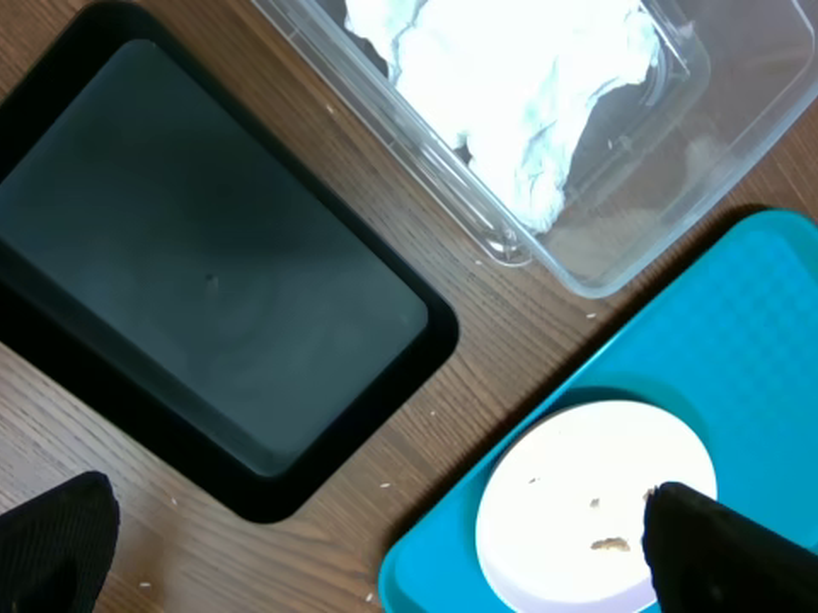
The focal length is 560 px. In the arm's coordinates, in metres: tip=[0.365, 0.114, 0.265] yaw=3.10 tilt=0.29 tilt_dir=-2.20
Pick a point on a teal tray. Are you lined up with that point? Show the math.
Teal tray: at (759, 349)
Going straight down, the gripper lands at: (315, 271)
Gap right in the image ~ 0.332 m
Gap up in the image ~ -0.063 m
Image right, in the arm's axes = (cos(yaw), sin(yaw)) = (cos(3.10), sin(3.10)) = (-0.999, 0.042)
Image up, in the arm's axes = (-sin(yaw), cos(yaw)) = (-0.042, -0.999)
Move = gap right * image right + gap up * image up = 0.332 * (-0.999, 0.042) + (-0.063) * (-0.042, -0.999) = (-0.329, 0.077) m
New position = tip + move = (0.365, 0.114) + (-0.329, 0.077) = (0.036, 0.191) m
Length of the move = sqrt((-0.329)**2 + 0.077**2) = 0.338 m
Lined up (within 0.02 m)? 0.338 >= 0.02, so no
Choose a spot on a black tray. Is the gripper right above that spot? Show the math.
Black tray: at (121, 229)
Going straight down, the gripper lands at: (315, 271)
Gap right in the image ~ -0.116 m
Gap up in the image ~ 0.027 m
Image right, in the arm's axes = (cos(yaw), sin(yaw)) = (cos(3.10), sin(3.10)) = (-0.999, 0.042)
Image up, in the arm's axes = (-sin(yaw), cos(yaw)) = (-0.042, -0.999)
Move = gap right * image right + gap up * image up = -0.116 * (-0.999, 0.042) + 0.027 * (-0.042, -0.999) = (0.115, -0.032) m
New position = tip + move = (0.365, 0.114) + (0.115, -0.032) = (0.480, 0.082) m
Length of the move = sqrt(0.115**2 + (-0.032)**2) = 0.119 m
Lined up (within 0.02 m)? 0.119 >= 0.02, so no
